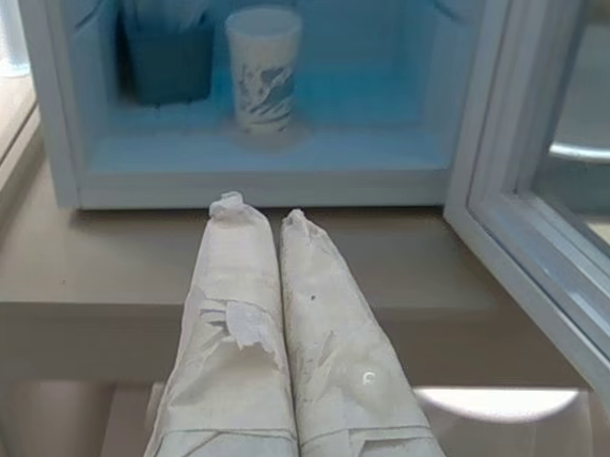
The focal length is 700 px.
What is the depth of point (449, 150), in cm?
59.0
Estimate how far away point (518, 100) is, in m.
0.479
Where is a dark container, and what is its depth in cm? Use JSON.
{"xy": [169, 62], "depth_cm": 67.4}
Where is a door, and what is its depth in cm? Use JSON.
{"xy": [595, 249], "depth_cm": 46.4}
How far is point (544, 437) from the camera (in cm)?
77.5
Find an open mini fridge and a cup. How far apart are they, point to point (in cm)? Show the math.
Open mini fridge: pixel (51, 112), depth ≈ 57.2 cm
Cup: pixel (262, 68), depth ≈ 60.5 cm
Difference in the image plane ≈ 18.1 cm
Depth difference = 60.5 - 57.2 = 3.3 cm
Total distance = √(difference in the image plane² + depth difference²) = √(18.1² + 3.3²) = 18.4 cm
